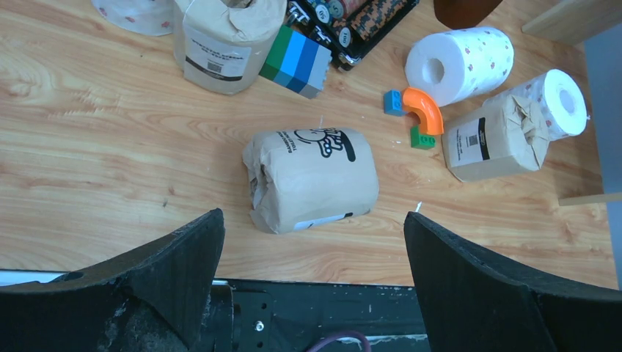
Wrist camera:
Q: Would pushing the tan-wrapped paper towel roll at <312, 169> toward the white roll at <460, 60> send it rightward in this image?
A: Yes
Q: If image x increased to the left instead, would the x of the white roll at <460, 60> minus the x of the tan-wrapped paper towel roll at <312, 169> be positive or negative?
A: Negative
